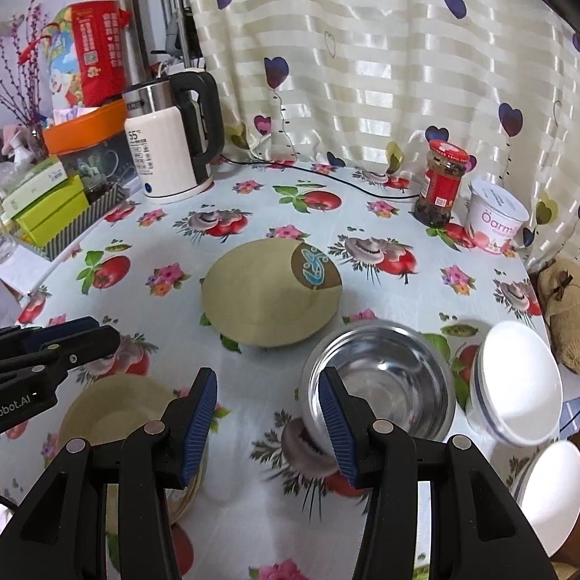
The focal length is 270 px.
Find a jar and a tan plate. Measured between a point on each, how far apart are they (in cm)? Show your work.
Jar: at (447, 159), depth ≈ 27.7 cm
Tan plate: at (274, 291), depth ≈ 29.5 cm
Gap in the image plane ≈ 30.3 cm
Depth gap = 29.5 - 27.7 = 1.8 cm
Total distance = √(gap in the image plane² + depth gap²) = √(30.3² + 1.8²) = 30.4 cm
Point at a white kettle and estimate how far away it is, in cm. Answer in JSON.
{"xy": [175, 135], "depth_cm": 37.4}
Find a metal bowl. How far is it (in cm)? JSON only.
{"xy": [385, 363], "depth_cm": 22.0}
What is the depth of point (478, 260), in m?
0.317
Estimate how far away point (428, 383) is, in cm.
19.1
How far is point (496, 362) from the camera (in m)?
0.156
